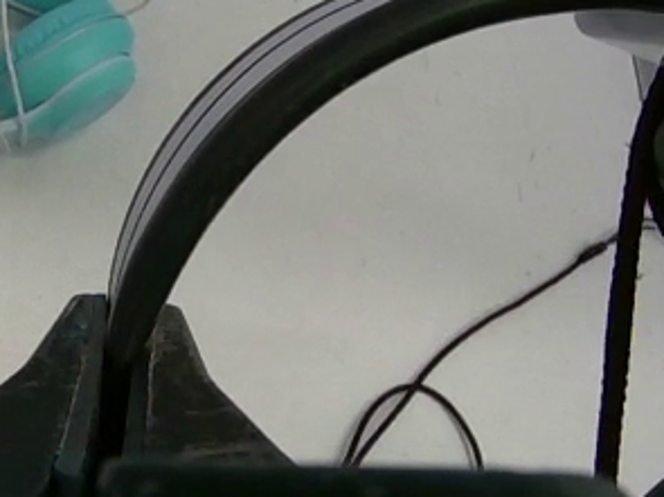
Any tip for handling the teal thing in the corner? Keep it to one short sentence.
Grip it gently and watch that the thin cord across it doesn't snag.
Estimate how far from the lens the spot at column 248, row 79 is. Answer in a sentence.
From the viewpoint of this photo, the spot at column 248, row 79 is 0.121 meters away.
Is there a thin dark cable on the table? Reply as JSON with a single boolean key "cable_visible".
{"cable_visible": true}
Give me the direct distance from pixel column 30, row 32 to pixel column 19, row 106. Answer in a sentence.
The distance separating pixel column 30, row 32 and pixel column 19, row 106 is roughly 0.040 meters.
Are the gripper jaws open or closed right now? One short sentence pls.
The jaws are nearly closed, with a dark curved band between them.
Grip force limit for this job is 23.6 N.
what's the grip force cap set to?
23.6 N
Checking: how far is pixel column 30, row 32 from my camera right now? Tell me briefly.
The depth of pixel column 30, row 32 is 0.447 meters.
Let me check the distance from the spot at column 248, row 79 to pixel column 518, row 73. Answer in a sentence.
The spot at column 248, row 79 and pixel column 518, row 73 are 0.720 meters apart.
